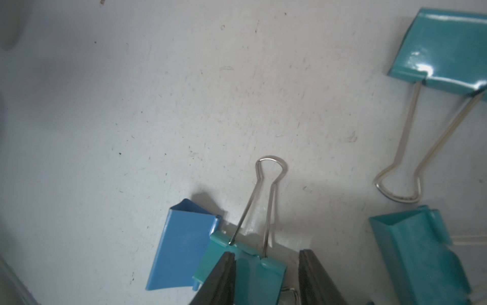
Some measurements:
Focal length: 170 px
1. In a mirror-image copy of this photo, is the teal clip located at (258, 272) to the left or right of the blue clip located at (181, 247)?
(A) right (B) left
(B)
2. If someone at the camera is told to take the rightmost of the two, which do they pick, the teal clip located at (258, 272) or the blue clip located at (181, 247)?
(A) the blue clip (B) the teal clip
(B)
